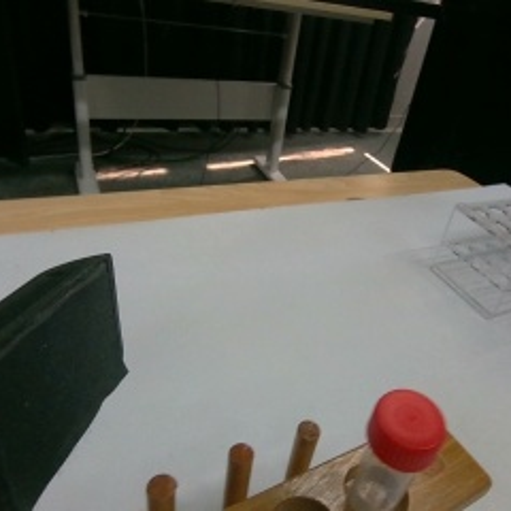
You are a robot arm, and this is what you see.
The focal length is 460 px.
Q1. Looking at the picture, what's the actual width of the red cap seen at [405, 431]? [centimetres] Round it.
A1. 2 cm

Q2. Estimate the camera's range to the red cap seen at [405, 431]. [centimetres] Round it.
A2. 13 cm

